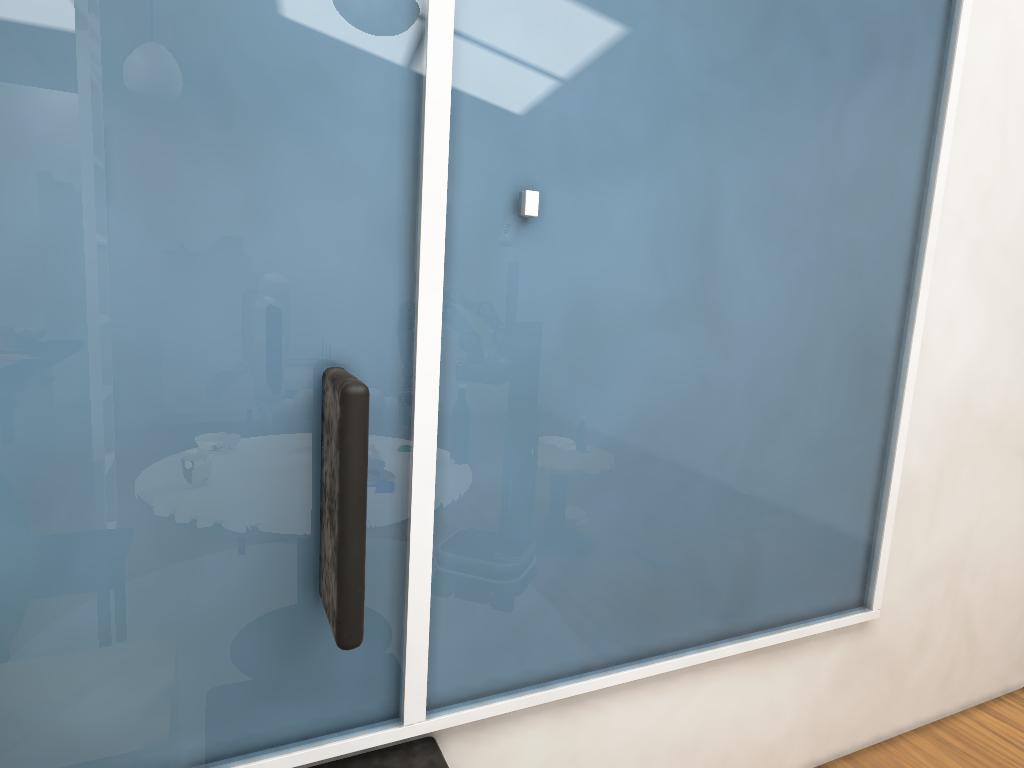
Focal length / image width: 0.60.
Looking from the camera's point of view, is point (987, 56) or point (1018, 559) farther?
point (1018, 559)

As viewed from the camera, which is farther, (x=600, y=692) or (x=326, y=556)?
(x=600, y=692)

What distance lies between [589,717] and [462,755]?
35.0 centimetres

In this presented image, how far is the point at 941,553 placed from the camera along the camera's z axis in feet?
7.222

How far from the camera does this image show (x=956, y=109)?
1872 millimetres

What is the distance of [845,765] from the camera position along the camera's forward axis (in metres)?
2.102

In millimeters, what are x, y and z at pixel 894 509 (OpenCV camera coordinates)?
(1199, 393, 1982)

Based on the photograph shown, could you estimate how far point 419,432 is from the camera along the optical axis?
1279mm

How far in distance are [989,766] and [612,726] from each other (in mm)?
1472

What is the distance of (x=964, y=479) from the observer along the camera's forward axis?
2.190 m

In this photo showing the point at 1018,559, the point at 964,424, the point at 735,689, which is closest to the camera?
the point at 735,689

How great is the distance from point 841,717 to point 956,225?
1.630 m

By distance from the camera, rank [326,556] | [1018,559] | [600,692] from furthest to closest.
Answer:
1. [1018,559]
2. [600,692]
3. [326,556]

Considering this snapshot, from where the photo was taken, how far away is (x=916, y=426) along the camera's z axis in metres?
2.029

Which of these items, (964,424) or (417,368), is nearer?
(417,368)

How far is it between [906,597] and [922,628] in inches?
7.11

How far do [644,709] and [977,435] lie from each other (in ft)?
4.938

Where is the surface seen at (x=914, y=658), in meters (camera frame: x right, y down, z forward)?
(1.420, 0.969, 2.233)

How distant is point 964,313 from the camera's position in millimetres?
2043

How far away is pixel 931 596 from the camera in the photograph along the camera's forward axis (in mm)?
2217

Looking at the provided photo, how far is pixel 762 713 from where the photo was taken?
75.93 inches

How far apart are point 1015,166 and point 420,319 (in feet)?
6.719

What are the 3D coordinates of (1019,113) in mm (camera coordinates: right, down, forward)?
(1605, -856, 2001)
